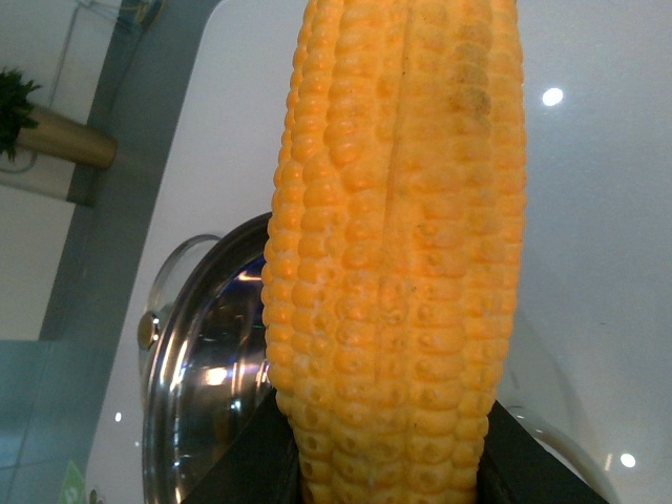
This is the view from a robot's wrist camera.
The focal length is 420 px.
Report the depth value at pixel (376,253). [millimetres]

63

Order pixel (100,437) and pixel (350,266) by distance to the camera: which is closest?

pixel (350,266)

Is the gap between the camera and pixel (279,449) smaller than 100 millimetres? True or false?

true

